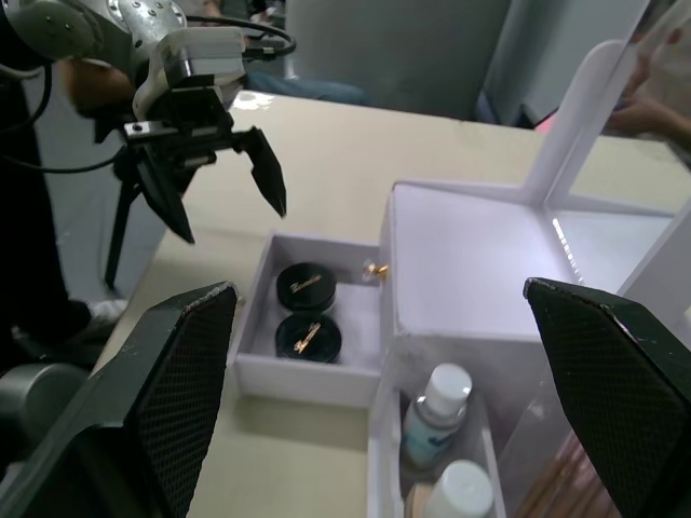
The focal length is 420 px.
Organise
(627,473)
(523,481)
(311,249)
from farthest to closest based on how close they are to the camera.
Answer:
(311,249) → (523,481) → (627,473)

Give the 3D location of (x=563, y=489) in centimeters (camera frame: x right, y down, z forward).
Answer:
(13.3, 14.3, 25.8)

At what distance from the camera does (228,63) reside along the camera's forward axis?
9.73 inches

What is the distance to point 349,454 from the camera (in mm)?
310

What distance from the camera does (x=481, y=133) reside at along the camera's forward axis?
2.388 feet

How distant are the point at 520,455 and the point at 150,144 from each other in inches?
12.40

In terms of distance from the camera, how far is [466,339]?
0.247 m

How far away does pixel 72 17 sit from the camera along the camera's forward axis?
296mm

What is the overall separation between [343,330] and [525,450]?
0.559 feet

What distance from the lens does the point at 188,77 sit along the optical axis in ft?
0.783

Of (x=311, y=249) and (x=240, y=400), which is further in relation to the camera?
(x=311, y=249)

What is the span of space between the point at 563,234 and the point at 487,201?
6.7 cm

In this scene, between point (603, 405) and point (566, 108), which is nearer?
point (603, 405)

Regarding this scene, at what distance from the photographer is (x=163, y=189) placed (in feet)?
0.947

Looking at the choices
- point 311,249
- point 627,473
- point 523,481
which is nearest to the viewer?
point 627,473

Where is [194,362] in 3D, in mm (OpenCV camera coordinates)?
(-27, 19, 74)

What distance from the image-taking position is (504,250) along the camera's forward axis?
318 mm

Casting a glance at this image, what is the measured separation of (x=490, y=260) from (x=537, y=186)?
0.319 feet

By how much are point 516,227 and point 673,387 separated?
300 millimetres

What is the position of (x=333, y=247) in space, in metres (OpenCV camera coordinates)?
(-0.012, -0.007, 0.395)

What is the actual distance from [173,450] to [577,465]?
0.882ft

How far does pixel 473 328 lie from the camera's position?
0.256 m

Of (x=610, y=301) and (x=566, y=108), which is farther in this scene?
(x=566, y=108)
